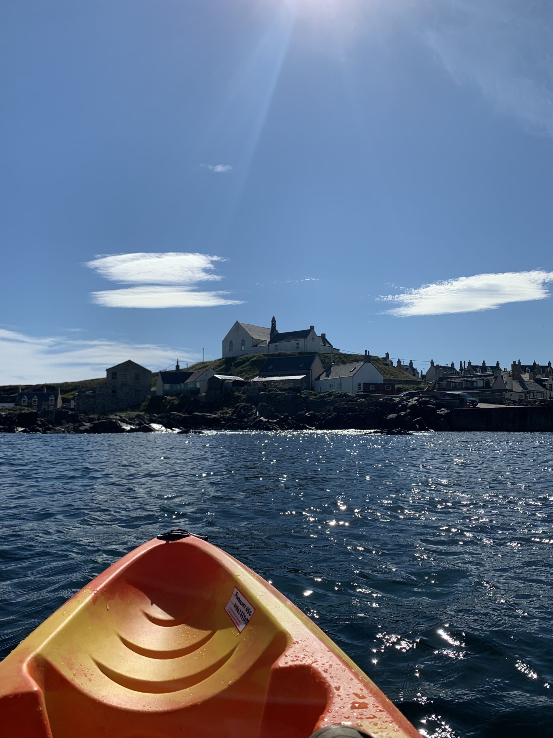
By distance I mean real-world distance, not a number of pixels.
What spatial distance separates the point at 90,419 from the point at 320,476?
5972cm

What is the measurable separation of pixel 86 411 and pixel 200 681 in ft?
266

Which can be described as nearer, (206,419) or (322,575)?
(322,575)

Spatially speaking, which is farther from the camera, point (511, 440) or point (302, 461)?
point (511, 440)

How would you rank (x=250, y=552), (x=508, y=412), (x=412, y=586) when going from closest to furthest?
(x=412, y=586) → (x=250, y=552) → (x=508, y=412)

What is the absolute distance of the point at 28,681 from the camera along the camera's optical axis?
3.27 metres

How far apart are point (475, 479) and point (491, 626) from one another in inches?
540

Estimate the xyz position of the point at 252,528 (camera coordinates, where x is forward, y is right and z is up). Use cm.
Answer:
(1080, -56, -365)

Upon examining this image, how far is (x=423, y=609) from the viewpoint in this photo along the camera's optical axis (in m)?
6.37

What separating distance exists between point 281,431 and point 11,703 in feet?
177

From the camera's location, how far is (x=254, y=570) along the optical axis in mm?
7805

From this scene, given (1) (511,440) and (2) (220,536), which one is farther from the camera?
(1) (511,440)

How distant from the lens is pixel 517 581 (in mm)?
7328

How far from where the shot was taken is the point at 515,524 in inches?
435

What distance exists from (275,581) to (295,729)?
171 inches

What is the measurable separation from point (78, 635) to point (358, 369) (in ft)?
227

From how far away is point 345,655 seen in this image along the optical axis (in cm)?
361

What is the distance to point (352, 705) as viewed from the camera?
9.53ft

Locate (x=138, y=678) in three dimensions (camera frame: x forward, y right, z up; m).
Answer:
(4.10, -1.20, -2.68)

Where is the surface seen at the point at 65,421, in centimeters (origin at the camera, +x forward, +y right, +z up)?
(6919, -3086, -761)

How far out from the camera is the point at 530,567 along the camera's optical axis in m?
7.95

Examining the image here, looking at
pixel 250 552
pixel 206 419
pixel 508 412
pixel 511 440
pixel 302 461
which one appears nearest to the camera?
pixel 250 552

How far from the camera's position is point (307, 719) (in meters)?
3.07
